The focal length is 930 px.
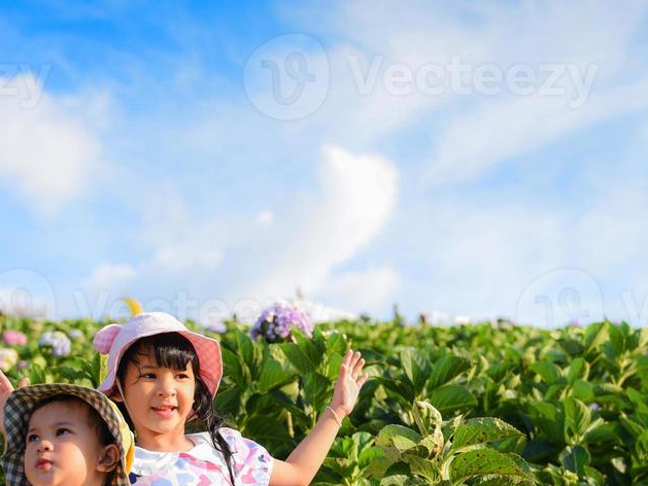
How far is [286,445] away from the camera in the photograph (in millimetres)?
3993

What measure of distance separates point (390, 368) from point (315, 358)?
561 millimetres

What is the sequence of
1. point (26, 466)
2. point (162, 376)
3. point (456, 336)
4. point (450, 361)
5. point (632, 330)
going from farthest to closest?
point (456, 336), point (632, 330), point (450, 361), point (162, 376), point (26, 466)

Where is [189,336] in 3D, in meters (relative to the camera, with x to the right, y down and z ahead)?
(-0.47, 0.33, 3.27)

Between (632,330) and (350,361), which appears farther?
(632,330)

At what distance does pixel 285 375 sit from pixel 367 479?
0.73m

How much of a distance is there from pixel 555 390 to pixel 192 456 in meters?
1.88

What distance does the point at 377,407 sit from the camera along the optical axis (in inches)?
170

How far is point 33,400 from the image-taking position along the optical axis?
9.01 feet

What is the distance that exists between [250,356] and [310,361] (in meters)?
0.30

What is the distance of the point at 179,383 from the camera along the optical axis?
3.16m

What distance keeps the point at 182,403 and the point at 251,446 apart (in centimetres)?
31

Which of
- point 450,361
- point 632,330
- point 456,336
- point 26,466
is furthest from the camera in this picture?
point 456,336

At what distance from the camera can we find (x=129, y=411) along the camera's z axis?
10.4ft

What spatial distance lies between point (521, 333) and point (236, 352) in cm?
565

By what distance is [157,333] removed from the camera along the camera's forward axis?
3.12 metres

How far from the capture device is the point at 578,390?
4.16 m

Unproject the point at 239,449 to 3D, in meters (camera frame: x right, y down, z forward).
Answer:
(-0.30, 0.73, 3.24)

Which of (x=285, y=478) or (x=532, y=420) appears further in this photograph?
(x=532, y=420)

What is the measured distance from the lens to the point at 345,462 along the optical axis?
10.9 ft

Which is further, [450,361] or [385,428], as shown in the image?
[450,361]

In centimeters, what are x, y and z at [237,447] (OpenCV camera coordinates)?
(-31, 73, 325)

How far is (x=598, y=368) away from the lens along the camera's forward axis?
5374mm
